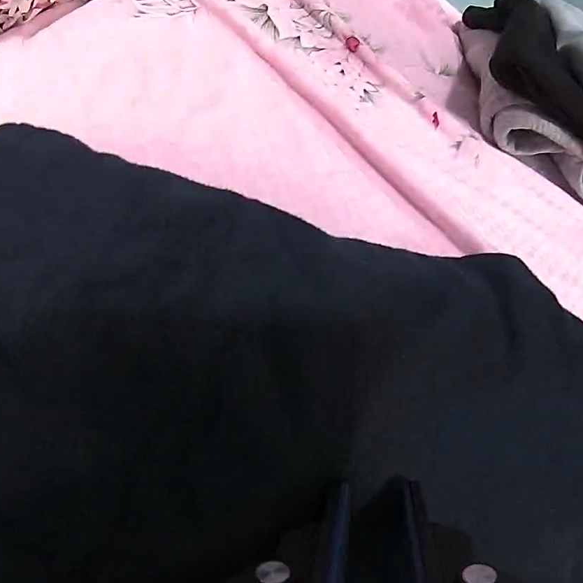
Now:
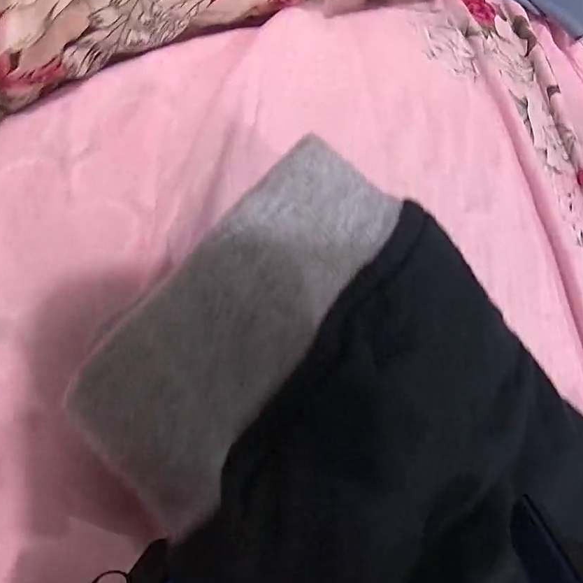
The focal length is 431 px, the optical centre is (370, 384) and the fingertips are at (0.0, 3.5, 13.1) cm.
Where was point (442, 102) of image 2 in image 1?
[154, 45]
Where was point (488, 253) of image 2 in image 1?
[225, 145]
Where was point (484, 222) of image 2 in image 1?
[215, 121]
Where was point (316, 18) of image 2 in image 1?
[12, 43]
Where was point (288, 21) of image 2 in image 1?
out of view
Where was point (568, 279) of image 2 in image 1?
[348, 135]
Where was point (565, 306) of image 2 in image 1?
[355, 159]
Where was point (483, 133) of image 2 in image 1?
[207, 50]
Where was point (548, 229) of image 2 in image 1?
[309, 98]
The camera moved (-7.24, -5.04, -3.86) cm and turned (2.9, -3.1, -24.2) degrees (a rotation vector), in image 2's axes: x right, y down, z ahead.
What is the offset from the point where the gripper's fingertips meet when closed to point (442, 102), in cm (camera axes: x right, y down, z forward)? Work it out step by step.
In image 1: (154, 45)
Lens distortion: too large to triangulate
Estimated depth: about 22.5 cm
Right of the camera: about 4.5 cm
Down from the camera: about -17.7 cm
Offset = (right, down, depth) - fingertips = (4.5, -17.7, 22.5) - (0.0, 3.5, 13.1) = (4.5, -21.2, 9.4) cm
Between the fingers? no
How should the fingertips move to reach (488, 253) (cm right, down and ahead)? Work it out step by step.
In image 1: (225, 145)
Lens distortion: too large to triangulate
Estimated depth: about 21.6 cm
Right of the camera: about 6.3 cm
Down from the camera: about -7.0 cm
Offset = (right, down, depth) - fingertips = (6.3, -7.0, 21.6) - (0.0, 3.5, 13.1) = (6.3, -10.5, 8.5) cm
Between the fingers? no
